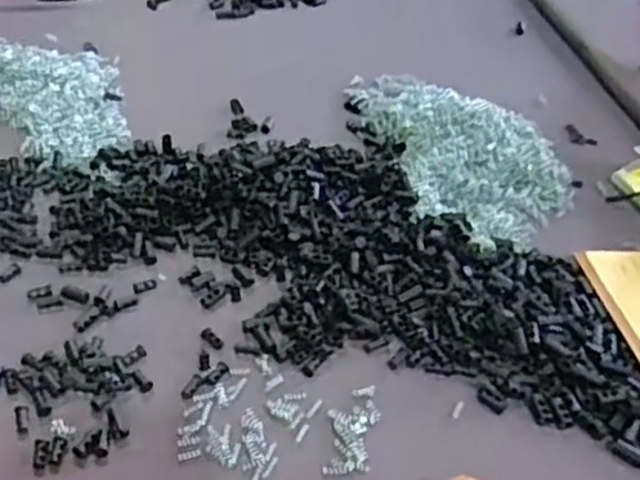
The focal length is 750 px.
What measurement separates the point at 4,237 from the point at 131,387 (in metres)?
0.18

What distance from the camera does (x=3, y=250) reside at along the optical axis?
0.54m

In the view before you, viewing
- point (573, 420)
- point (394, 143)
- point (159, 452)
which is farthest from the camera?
point (394, 143)

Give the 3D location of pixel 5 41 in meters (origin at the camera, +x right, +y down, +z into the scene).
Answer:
(-0.339, -0.214, 0.789)

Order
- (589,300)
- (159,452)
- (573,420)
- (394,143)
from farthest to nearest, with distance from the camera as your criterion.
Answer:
(394,143), (589,300), (573,420), (159,452)

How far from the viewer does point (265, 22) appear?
894 mm

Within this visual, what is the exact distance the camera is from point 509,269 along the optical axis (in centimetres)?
55.7

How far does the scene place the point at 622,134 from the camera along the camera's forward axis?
741 mm

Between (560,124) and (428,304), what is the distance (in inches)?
12.53

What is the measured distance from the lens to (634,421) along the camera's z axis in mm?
464

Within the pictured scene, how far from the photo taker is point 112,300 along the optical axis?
1.656 feet

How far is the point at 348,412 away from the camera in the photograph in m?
0.45

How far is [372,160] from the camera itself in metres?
0.65

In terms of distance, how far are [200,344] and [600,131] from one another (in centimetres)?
46.9

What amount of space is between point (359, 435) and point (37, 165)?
0.36 metres

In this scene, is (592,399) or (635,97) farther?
(635,97)

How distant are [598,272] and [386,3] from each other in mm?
529

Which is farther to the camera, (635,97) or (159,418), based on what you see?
(635,97)

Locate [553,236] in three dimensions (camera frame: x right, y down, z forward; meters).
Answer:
(0.181, -0.003, 0.608)

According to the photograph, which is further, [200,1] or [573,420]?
[200,1]

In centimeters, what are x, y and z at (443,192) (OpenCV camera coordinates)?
(9.9, -3.9, 62.5)

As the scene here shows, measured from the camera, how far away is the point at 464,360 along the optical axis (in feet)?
1.61
